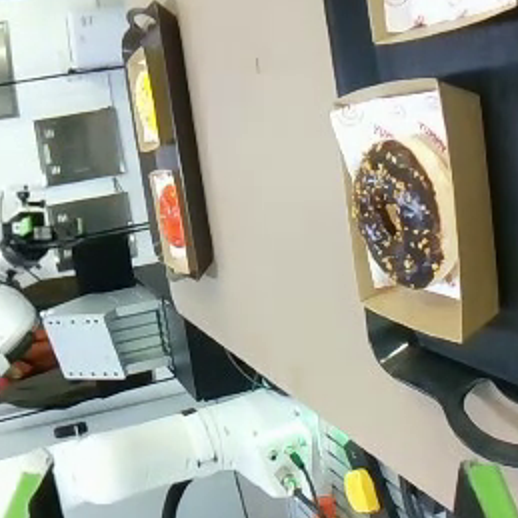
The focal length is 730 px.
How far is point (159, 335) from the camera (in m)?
2.229
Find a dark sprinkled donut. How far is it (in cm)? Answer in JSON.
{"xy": [393, 195], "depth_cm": 43.3}
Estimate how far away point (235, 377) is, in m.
1.942
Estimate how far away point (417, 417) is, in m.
0.536
